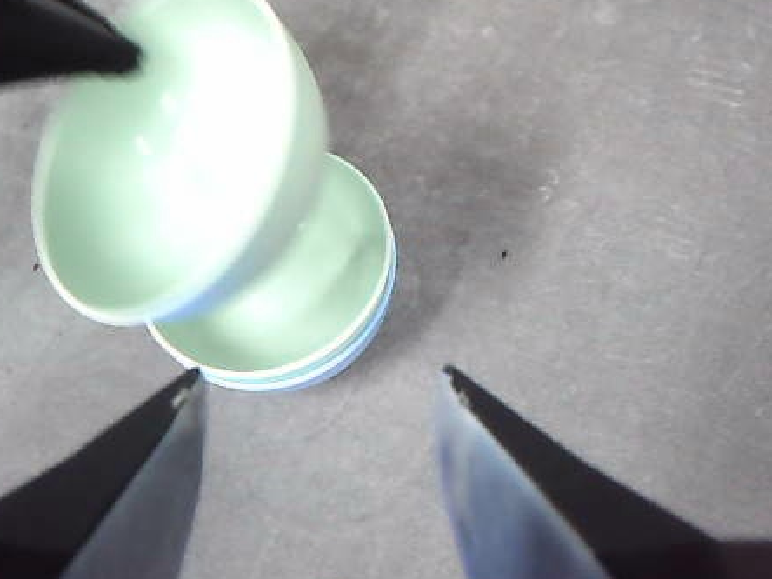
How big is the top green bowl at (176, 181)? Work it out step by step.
Actual size ≈ 13.4 cm
Edge pixels: (76, 309), (280, 23)
Size in pixels = sqrt((280 - 76)^2 + (309 - 23)^2) = 351 px
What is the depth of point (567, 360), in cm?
40.9
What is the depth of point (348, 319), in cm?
41.4
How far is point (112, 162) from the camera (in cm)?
35.2
